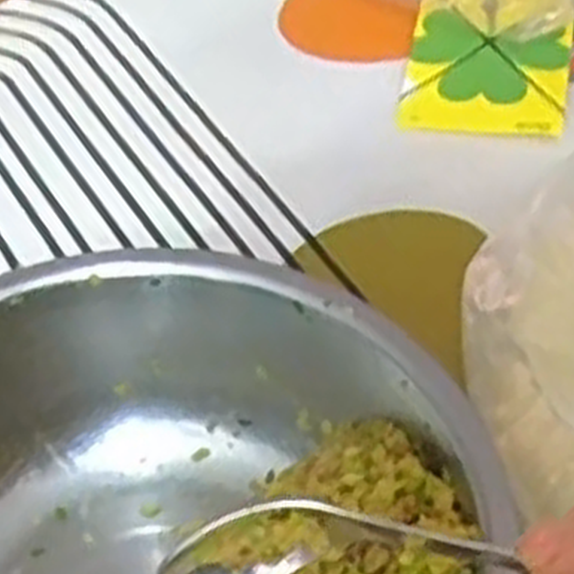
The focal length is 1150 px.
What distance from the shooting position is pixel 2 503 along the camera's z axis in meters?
0.434

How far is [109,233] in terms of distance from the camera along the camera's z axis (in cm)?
54.3

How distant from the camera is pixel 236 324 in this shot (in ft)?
1.362

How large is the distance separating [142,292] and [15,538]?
0.346ft

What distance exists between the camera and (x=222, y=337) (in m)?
0.420

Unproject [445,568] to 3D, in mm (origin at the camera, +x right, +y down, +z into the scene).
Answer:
(47, 84, 339)

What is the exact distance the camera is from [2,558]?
1.391 ft

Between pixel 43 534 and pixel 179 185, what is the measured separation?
201 mm

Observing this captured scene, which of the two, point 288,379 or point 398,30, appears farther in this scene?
point 398,30

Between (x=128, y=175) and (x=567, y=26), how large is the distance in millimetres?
242

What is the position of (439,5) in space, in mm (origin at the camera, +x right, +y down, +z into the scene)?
(84, -154, 640)

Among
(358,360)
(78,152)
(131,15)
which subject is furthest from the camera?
(131,15)

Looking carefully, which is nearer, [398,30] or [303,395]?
[303,395]

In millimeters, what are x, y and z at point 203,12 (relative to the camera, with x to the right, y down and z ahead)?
(-46, -153, 660)

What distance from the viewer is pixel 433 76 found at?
60.9cm

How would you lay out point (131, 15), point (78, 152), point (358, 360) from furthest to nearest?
point (131, 15) > point (78, 152) > point (358, 360)

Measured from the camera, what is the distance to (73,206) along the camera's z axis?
1.823ft

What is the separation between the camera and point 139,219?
0.551 m

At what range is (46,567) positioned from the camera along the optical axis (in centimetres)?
42.6

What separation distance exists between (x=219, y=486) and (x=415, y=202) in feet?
0.685

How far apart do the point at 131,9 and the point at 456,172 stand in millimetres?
213

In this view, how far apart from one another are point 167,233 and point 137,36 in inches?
5.89

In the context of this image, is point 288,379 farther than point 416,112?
No
